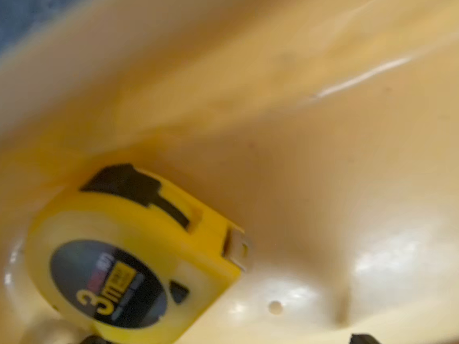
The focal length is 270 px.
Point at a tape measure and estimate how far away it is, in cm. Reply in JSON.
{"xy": [135, 255], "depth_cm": 7.5}
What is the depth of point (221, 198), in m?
0.093
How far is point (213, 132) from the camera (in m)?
0.086
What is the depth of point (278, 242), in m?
0.096
